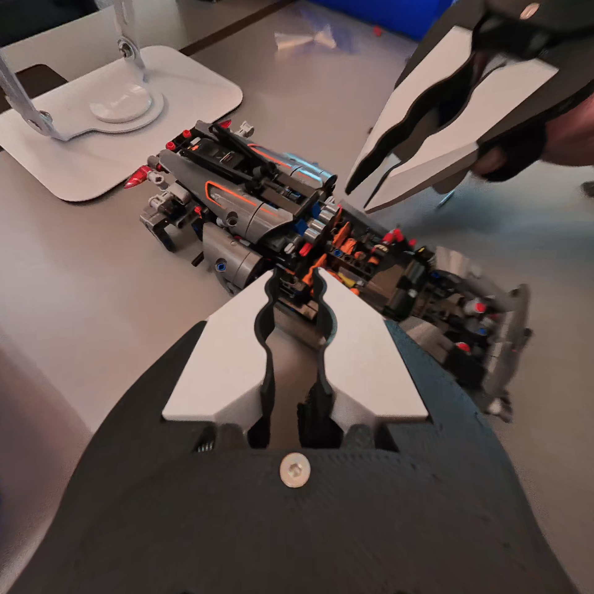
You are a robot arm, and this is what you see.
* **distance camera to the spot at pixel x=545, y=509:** 5.9 inches
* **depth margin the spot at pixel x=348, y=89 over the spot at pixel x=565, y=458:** 5.7 inches
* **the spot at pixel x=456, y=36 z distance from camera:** 5.6 inches
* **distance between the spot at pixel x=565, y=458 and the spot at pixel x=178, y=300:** 11.2 inches
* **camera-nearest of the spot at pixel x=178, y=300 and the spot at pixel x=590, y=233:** the spot at pixel x=178, y=300
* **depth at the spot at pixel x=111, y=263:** 8.0 inches
